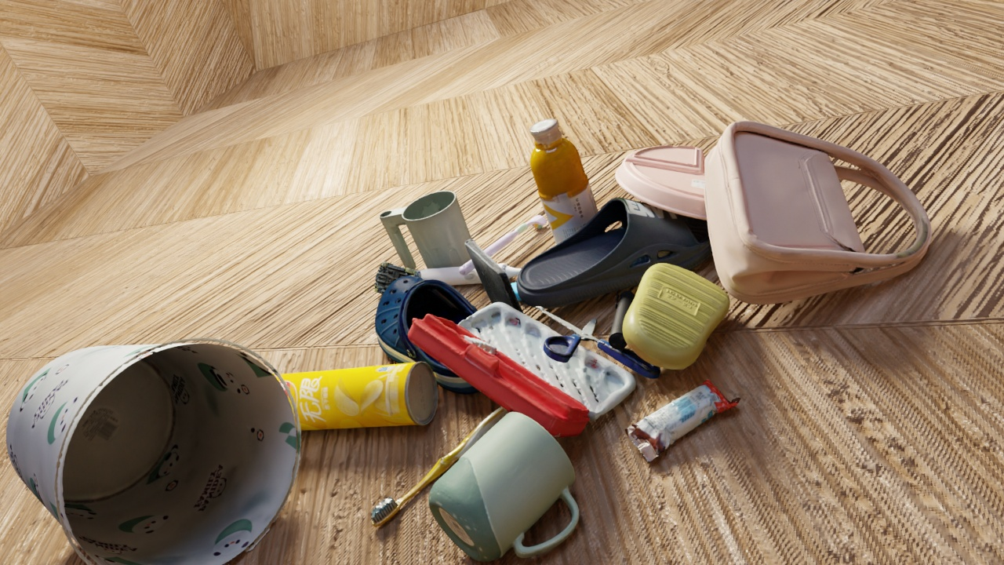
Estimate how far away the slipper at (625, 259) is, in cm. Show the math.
Edges: (515, 280), (704, 221)
Actual size parallel to the image plane ≈ 23.9 cm
Size in pixels = sqrt((704 - 515)^2 + (280 - 221)^2) = 198 px
Focal length ≈ 720 px
Depth = focal length * actual size / size in pixels = 720 * 23.9 / 198 = 86.9 cm
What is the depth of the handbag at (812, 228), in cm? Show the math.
Edges: (706, 218), (929, 218)
Actual size parallel to the image plane ≈ 23.7 cm
Size in pixels = 929 - 706 = 223 px
Depth = focal length * actual size / size in pixels = 720 * 23.7 / 223 = 76.5 cm
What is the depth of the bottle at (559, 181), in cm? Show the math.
Edges: (538, 121), (577, 232)
Actual size parallel to the image plane ≈ 15.3 cm
Size in pixels = sqrt((577 - 538)^2 + (232 - 121)^2) = 118 px
Depth = focal length * actual size / size in pixels = 720 * 15.3 / 118 = 93.4 cm
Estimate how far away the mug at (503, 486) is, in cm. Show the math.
Edges: (461, 549), (562, 447)
Actual size parallel to the image plane ≈ 12.2 cm
Size in pixels = sqrt((562 - 461)^2 + (549 - 447)^2) = 144 px
Depth = focal length * actual size / size in pixels = 720 * 12.2 / 144 = 61.0 cm
